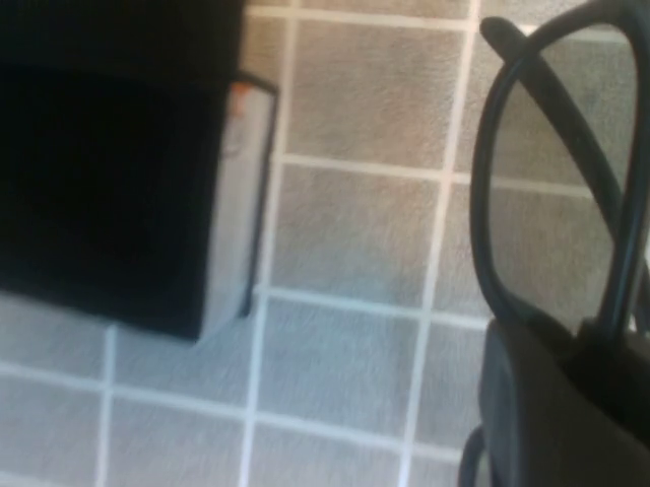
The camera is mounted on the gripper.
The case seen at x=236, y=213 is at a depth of 15.9 cm.
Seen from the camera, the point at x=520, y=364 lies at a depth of 9.6 cm.
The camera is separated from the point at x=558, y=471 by 6.8 cm.
